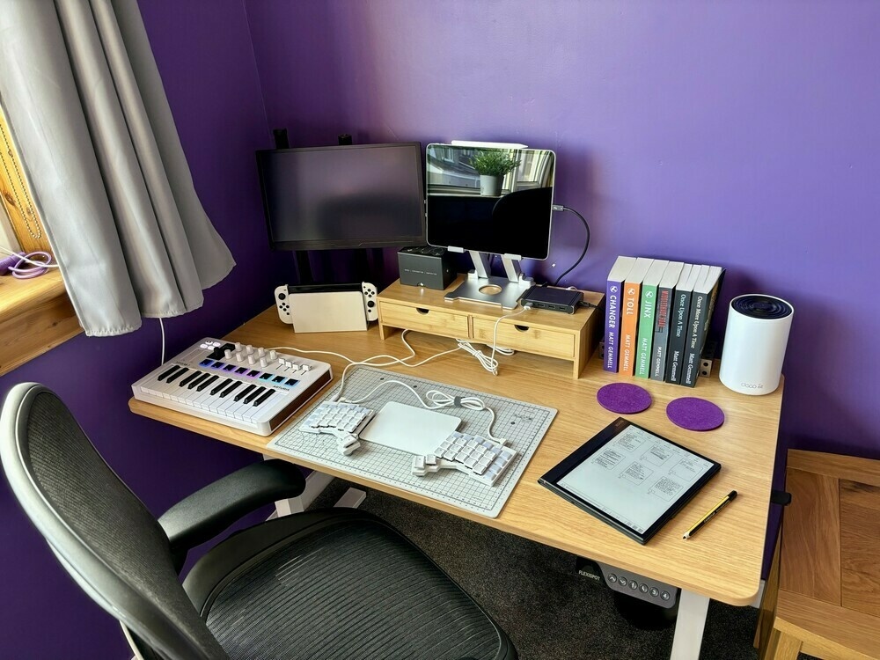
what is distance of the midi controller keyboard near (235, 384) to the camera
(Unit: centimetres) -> ~155.9 centimetres.
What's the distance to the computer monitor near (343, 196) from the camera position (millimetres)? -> ~1698 millimetres.
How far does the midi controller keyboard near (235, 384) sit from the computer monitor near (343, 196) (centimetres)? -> ~42.2 centimetres.
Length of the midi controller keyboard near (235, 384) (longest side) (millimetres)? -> ~344 millimetres.
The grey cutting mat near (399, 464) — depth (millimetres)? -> ~1390 millimetres.
